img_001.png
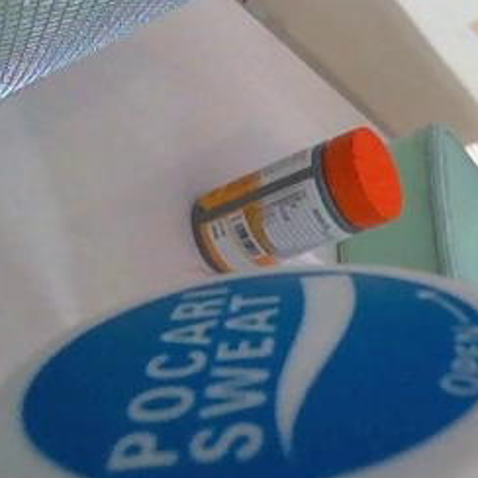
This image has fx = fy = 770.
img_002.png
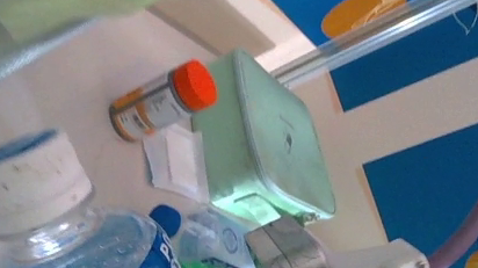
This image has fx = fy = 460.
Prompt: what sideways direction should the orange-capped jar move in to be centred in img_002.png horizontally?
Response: right

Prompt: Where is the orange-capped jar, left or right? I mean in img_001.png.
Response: right

